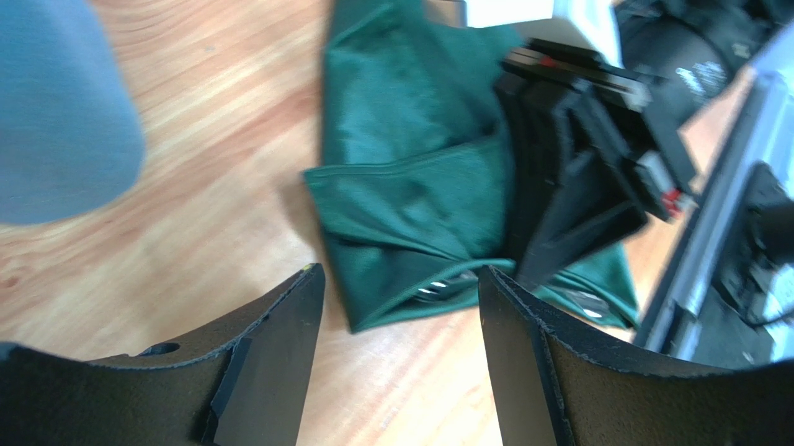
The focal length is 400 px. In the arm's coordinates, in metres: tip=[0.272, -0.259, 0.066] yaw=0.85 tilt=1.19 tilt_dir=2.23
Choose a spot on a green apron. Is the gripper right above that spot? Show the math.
Green apron: pixel (412, 181)
Where the gripper would land: (354, 291)
Error right in the image ≈ 0.030 m
Error up in the image ≈ 0.061 m
Image right, in the arm's axes = (cos(yaw), sin(yaw)) = (cos(0.85), sin(0.85)) = (0.660, 0.751)
Image up, in the arm's axes = (-sin(yaw), cos(yaw)) = (-0.751, 0.660)
Move = error right · image right + error up · image up = 0.030 · (0.660, 0.751) + 0.061 · (-0.751, 0.660) = (-0.026, 0.063) m
Target = tip + move = (0.272, -0.259) + (-0.026, 0.063) = (0.246, -0.196) m
Length of the move = √((-0.026)² + 0.063²) = 0.068 m
Lined up (within 0.02 m)? 0.068 ≥ 0.02, so no
